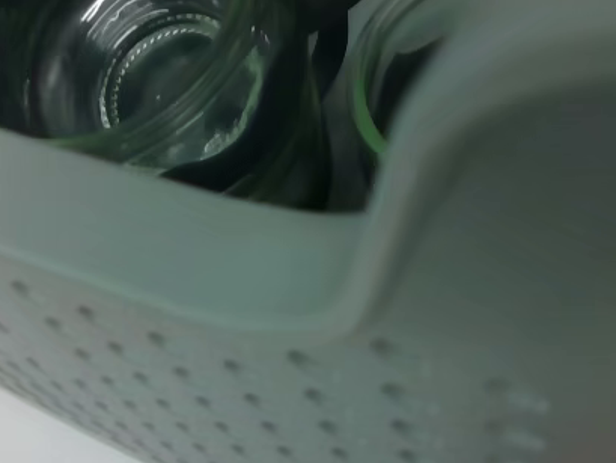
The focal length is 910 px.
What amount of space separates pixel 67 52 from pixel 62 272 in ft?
0.540

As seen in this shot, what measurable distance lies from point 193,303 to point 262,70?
0.419 feet

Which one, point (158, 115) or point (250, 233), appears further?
point (158, 115)

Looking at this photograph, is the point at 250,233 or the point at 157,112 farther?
the point at 157,112

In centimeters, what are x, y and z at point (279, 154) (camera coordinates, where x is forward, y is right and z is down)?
(20.6, -0.6, -1.7)

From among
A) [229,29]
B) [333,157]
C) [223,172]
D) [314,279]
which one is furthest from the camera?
[333,157]

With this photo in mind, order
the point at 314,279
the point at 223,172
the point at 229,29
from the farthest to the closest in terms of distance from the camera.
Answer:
the point at 223,172 > the point at 229,29 > the point at 314,279

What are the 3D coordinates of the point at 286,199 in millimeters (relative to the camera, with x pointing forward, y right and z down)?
(218, -5, -8)

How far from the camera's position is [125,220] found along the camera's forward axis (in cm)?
6.8

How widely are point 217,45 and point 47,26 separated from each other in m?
0.066

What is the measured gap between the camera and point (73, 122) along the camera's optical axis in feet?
0.727

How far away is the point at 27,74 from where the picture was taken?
0.711 feet

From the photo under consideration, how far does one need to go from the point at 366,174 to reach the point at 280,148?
35 millimetres

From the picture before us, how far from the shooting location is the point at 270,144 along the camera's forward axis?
20.1 cm

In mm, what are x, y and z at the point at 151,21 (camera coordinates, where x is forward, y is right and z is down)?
(223, -38, -50)

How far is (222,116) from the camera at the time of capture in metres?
0.183

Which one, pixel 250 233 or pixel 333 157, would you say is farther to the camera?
pixel 333 157

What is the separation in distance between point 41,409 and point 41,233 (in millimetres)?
165

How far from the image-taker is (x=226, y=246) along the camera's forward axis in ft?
0.211

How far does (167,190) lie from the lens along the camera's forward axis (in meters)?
0.068

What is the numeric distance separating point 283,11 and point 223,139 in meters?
0.029

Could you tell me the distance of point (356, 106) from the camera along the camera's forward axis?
0.217 metres

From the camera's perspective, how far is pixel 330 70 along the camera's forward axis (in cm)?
25.5
